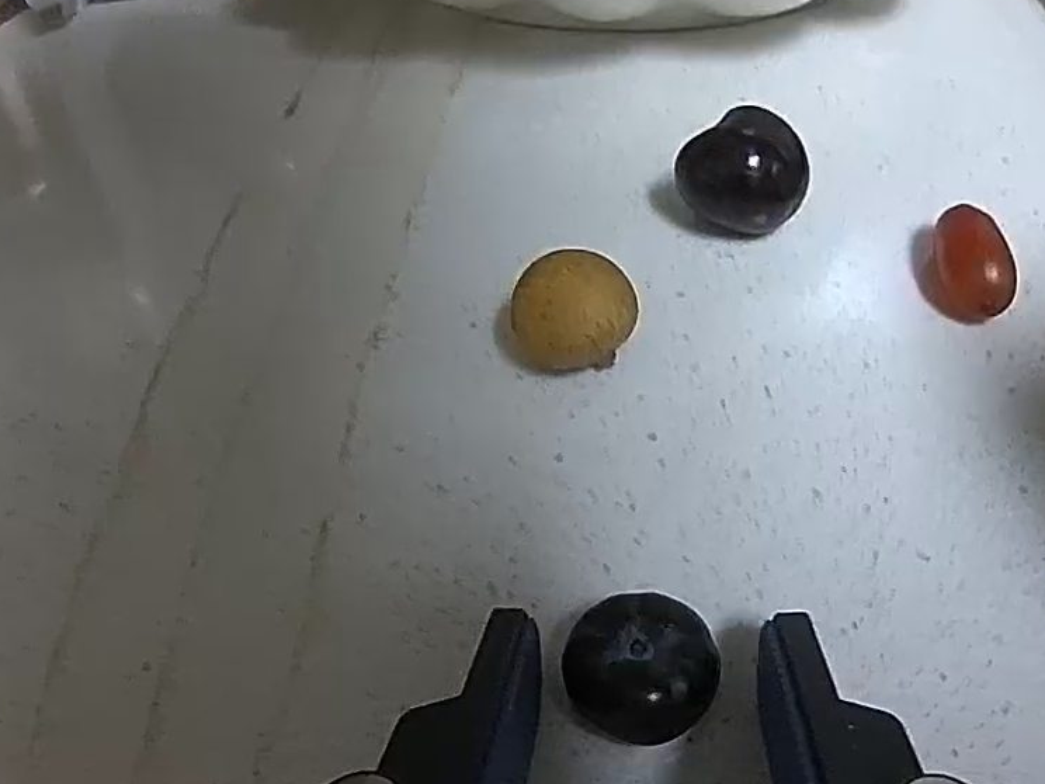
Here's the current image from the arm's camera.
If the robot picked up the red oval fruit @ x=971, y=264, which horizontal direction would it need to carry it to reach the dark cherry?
left

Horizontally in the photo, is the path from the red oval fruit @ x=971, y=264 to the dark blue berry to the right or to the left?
left

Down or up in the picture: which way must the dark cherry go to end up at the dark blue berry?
down

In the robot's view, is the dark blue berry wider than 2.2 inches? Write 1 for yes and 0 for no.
0

